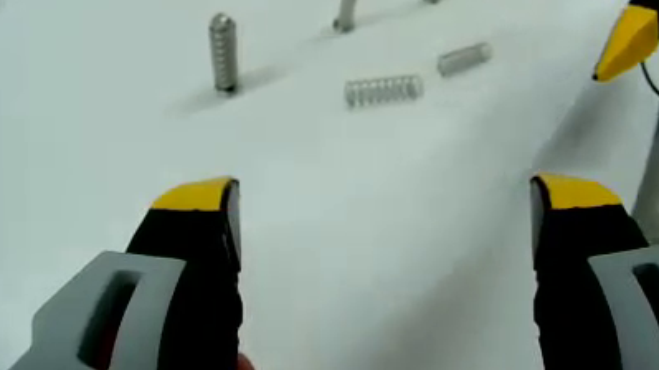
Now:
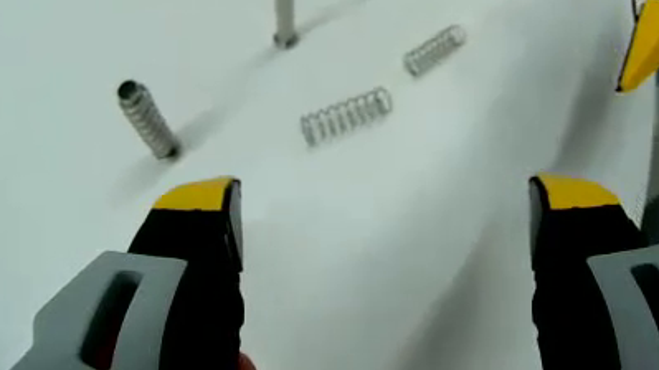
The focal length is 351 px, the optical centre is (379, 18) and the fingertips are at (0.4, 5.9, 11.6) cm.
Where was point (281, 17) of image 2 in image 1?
[345, 5]
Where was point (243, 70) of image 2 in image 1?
[303, 41]
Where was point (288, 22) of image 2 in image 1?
[349, 11]
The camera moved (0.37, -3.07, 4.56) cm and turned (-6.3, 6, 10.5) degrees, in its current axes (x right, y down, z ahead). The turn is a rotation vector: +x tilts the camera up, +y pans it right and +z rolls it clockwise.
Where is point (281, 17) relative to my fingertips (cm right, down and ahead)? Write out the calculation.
In image 1: (345, 5)
Lens distortion: small
With the camera's turn undone = (345, 5) rotated by (6.3, -6, -10.5) degrees = (302, -24)
Parallax in y = -24 - 17 = -41 px
Pixels from centre = -24 - 18 = -42 px
Depth = (focal length * move down - pixels from centre * move ahead) / parallax = (351 * (-3.07) - (-42) * 4.56) / (-41) = (-1077.57 - (-191.52)) / (-41) = -886.05 / (-41) = 21.6 cm
Right of the camera = (x - centre x) * depth / focal length = (281 - 379) * 21.6 / 351 = -6.0 cm
Down from the camera = (y - centre y) * depth / focal length = (17 - 18) * 21.6 / 351 = -0.1 cm
From the fingertips = (right, down, depth) - fingertips = (-6.0, -0.1, 21.6) - (0.4, 5.9, 11.6) = (-6.4, -6.0, 10.0) cm
Would closing now pinch that exact spot? no
